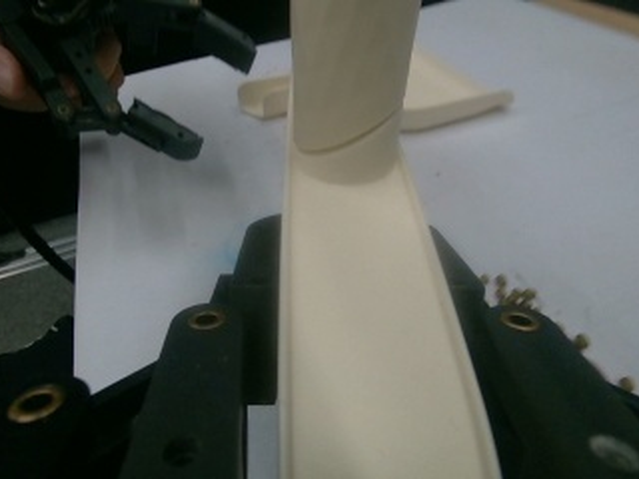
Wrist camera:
Of the cream strip @ x=360, y=330 and the spot at x=354, y=206, the one with the larger depth is the spot at x=354, y=206.
The distance from the cream strip @ x=360, y=330 to the spot at x=376, y=266 is 1.5 cm.
The distance from the camera to the spot at x=376, y=266 is 8.4 cm.
From the lens, the spot at x=364, y=370 is about 6.9 cm away.
